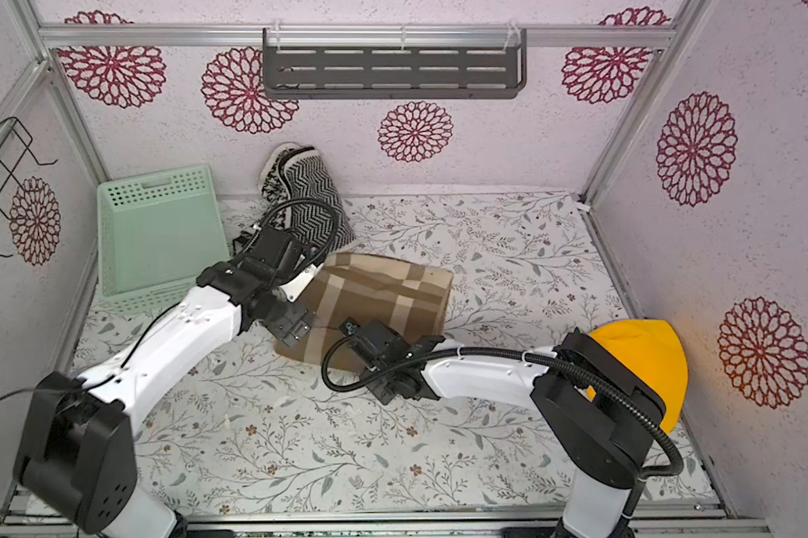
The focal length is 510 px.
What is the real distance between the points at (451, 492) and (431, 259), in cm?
47.9
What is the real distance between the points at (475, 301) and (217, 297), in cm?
64.7
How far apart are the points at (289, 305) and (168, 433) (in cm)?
33.1
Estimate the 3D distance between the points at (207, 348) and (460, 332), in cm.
59.8
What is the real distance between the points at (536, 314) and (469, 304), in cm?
13.7
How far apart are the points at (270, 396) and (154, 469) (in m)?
0.223
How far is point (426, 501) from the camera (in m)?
0.809
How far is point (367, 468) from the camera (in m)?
0.844
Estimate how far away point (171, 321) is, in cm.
53.6
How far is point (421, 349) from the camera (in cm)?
69.3
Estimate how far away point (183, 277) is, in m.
1.004
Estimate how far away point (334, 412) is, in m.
0.902
